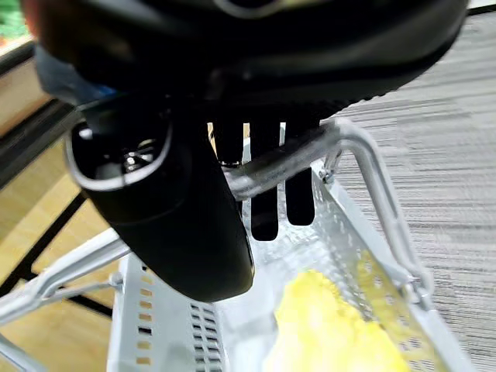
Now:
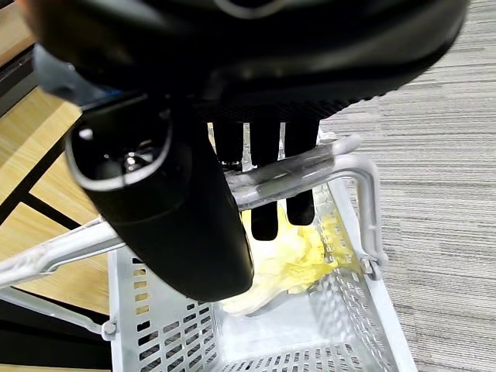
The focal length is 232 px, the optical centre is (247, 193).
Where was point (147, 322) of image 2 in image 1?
out of view
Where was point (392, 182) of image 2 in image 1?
[434, 225]
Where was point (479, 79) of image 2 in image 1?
out of view
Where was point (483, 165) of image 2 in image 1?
out of view
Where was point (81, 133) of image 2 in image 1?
on the gripper
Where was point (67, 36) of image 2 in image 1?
on the gripper
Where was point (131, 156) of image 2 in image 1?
on the gripper
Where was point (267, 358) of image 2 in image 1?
out of view
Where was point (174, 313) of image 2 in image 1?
out of view
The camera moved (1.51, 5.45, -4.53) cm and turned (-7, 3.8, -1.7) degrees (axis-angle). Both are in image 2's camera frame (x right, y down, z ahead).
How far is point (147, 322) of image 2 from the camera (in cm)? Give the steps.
In image 1: out of view, so can't triangulate
Depth by eye ≈ 28.9 cm
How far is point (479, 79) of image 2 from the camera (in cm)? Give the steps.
In image 1: out of view, so can't triangulate
Depth by eye ≈ 87.5 cm
